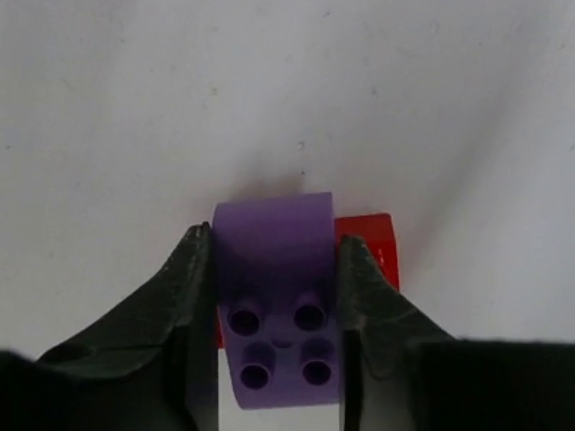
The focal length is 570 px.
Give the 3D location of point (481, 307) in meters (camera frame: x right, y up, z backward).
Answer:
(0.064, -0.030, -0.187)

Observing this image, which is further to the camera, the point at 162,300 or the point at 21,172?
the point at 21,172

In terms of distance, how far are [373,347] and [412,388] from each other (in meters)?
0.033

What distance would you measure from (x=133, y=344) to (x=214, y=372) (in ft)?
0.115

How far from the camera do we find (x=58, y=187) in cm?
17.3

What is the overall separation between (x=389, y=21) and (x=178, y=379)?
4.09 inches

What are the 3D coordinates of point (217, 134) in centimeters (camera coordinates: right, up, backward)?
(-2.0, 2.3, -16.1)

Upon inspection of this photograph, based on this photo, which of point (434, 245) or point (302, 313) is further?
point (434, 245)

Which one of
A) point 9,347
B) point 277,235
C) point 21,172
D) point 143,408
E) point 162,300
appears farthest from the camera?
point 9,347

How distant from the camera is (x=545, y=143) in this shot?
0.156 metres

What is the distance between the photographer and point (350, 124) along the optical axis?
15.7 centimetres

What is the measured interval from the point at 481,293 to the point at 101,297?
4.93 inches

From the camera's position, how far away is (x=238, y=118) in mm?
158

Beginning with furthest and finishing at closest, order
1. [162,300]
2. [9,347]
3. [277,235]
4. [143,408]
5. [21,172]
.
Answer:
[9,347] > [21,172] > [277,235] > [162,300] > [143,408]

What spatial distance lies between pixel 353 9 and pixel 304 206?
0.052 m

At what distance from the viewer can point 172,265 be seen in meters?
0.117

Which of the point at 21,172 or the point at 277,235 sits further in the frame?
the point at 21,172

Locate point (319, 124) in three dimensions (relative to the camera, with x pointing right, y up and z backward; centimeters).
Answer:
(0.9, 2.5, -15.7)

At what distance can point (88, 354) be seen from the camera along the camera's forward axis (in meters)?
0.074

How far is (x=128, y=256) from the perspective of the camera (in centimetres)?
18.5

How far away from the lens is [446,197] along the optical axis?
167 mm

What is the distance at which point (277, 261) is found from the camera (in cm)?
14.0
